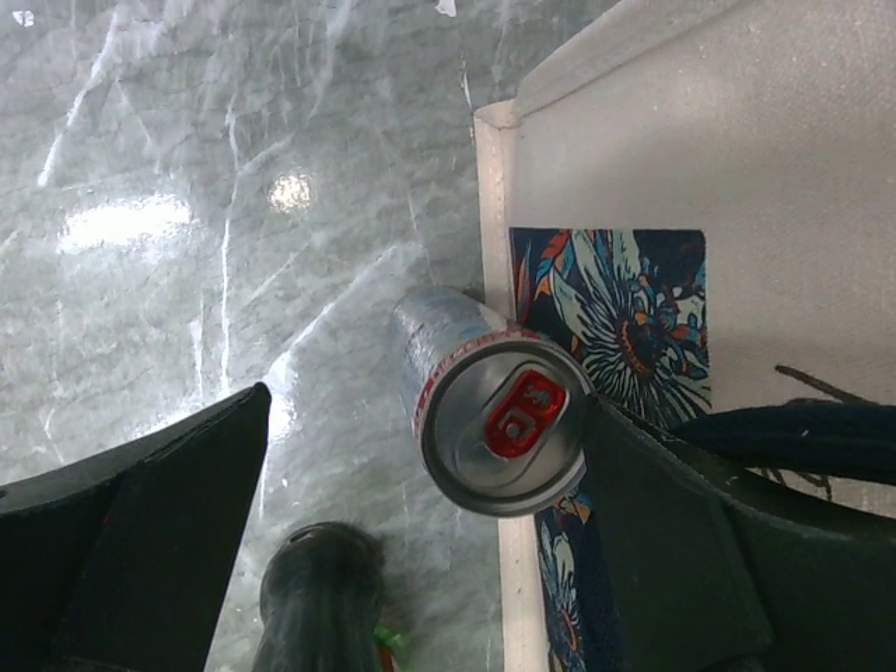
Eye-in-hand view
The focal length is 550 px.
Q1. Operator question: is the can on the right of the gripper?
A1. yes

